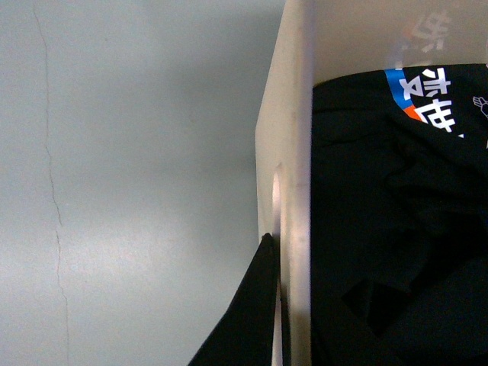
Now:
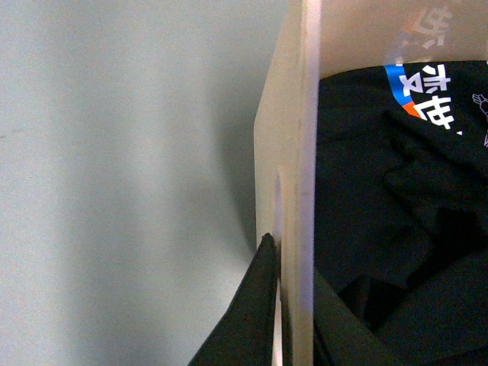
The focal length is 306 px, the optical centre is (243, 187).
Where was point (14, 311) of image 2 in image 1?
out of view
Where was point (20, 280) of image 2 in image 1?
out of view
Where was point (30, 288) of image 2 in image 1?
out of view
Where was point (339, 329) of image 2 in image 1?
on the gripper
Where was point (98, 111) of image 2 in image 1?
[64, 73]
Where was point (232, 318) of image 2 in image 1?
on the gripper
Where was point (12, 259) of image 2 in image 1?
out of view
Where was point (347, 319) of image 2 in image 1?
on the gripper
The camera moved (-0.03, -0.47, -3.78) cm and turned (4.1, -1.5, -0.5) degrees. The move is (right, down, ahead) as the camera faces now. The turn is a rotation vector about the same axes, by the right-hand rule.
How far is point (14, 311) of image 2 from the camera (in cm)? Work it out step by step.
In image 1: out of view, so can't triangulate
Estimated depth: about 30.6 cm
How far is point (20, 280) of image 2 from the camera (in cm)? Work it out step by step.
In image 1: out of view, so can't triangulate
Estimated depth: about 31.1 cm
